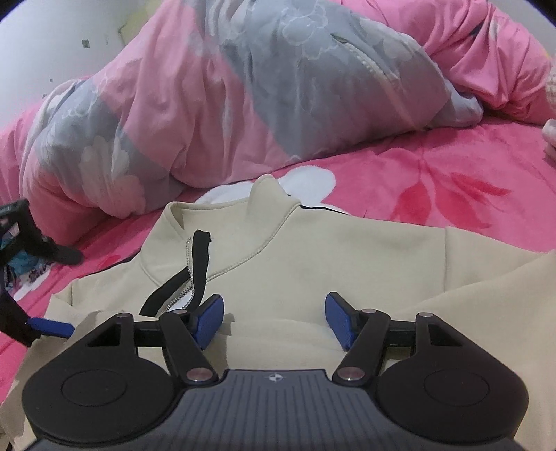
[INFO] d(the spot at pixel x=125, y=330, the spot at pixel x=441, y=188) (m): 0.254
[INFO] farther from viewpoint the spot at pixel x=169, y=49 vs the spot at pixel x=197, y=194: spot at pixel x=197, y=194
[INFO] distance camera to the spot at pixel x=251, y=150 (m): 0.326
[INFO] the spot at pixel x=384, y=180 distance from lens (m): 0.242
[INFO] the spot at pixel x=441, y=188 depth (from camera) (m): 0.204
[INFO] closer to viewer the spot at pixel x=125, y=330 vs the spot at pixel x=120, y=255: spot at pixel x=125, y=330
